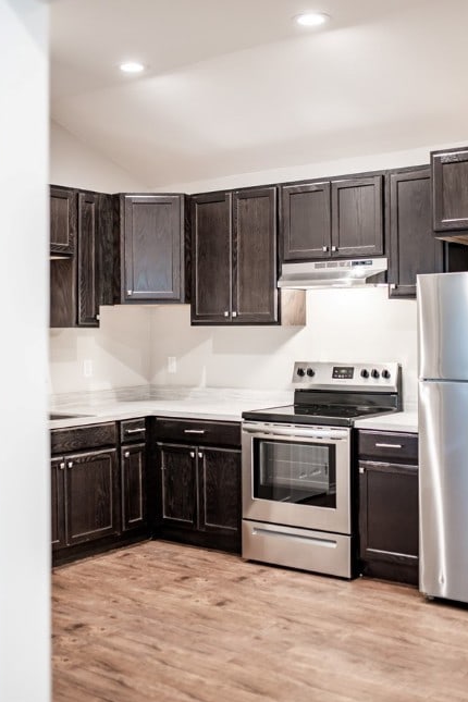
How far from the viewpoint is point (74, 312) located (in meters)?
5.21

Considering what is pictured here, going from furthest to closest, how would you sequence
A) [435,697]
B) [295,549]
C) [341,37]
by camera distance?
[295,549]
[341,37]
[435,697]

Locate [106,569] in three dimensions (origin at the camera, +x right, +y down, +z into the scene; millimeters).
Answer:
(-718, 1229, 4740)

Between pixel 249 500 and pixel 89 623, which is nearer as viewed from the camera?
pixel 89 623

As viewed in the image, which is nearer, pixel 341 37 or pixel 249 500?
pixel 341 37

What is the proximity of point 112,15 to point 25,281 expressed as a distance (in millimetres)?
1964

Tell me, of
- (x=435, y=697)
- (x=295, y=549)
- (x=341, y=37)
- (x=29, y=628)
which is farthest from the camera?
(x=295, y=549)

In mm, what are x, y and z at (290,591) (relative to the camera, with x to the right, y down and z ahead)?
(289, 1240, 4333)

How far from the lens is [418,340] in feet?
13.6

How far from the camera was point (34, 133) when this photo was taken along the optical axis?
82.7 inches

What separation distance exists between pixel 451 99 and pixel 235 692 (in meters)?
3.07

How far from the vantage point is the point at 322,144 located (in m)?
5.08

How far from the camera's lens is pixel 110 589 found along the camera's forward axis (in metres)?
4.39

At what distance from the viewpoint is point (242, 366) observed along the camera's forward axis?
5693mm

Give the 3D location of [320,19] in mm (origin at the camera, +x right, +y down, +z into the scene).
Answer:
(373, -1431, 3585)

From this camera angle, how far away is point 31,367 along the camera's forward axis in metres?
2.10

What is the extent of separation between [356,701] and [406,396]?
88.3 inches

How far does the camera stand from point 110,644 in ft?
11.9

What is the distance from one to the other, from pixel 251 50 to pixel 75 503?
8.74 ft

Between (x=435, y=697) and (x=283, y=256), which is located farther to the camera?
(x=283, y=256)

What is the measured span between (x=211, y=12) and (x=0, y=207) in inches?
74.7

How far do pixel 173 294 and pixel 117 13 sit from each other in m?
2.15

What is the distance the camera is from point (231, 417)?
16.3ft
